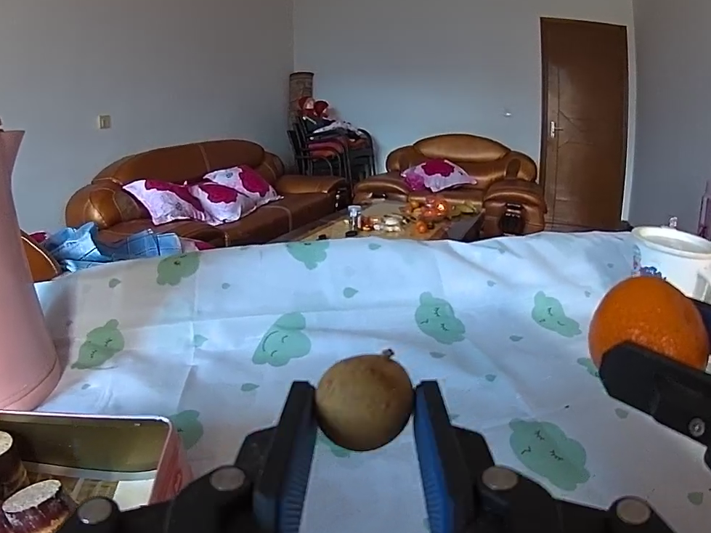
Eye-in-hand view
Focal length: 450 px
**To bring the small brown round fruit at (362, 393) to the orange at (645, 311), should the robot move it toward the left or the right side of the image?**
right

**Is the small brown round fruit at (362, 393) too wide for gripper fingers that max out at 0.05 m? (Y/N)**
N

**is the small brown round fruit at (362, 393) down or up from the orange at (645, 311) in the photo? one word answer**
down

